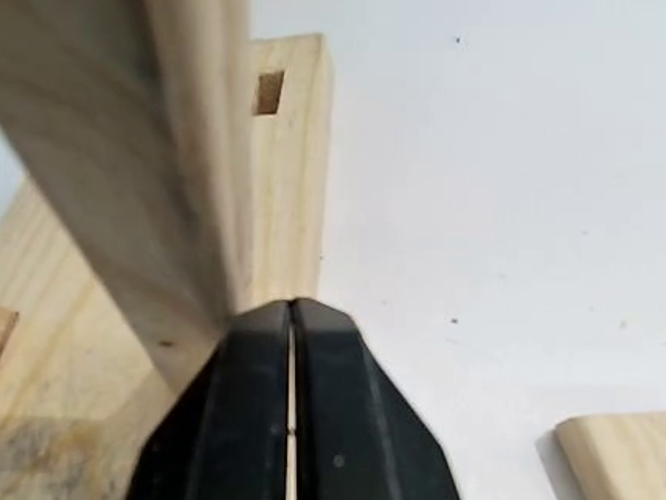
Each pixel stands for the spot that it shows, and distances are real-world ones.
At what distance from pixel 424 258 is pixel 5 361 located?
15.0cm

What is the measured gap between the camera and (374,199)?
209 millimetres

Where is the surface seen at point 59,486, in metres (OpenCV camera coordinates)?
(-0.071, 0.062, 0.111)

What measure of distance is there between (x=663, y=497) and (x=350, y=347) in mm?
95

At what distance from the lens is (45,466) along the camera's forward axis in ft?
0.376

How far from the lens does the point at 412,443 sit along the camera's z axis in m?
0.064

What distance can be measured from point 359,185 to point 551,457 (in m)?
0.128

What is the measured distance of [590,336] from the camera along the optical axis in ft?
0.526

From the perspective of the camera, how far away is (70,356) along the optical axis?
0.136m

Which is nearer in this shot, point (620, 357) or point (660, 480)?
point (660, 480)

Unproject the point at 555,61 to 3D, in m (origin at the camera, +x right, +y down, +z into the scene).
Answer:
(0.109, -0.093, 0.262)

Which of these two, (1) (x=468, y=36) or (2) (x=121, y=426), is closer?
(2) (x=121, y=426)

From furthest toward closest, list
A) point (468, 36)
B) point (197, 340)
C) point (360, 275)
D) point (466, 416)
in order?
1. point (468, 36)
2. point (360, 275)
3. point (466, 416)
4. point (197, 340)

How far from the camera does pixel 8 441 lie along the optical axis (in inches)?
4.71

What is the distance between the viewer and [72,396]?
127mm

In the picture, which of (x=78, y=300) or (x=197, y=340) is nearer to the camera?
(x=197, y=340)

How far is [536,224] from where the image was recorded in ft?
0.632

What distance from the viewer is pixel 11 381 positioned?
132 mm

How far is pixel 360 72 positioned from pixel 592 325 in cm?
18.0

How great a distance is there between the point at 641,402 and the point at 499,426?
41 mm

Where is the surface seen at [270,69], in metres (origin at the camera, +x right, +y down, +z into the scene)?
(-0.029, -0.081, 0.221)

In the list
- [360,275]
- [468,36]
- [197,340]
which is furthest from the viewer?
[468,36]

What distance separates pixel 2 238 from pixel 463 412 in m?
0.185
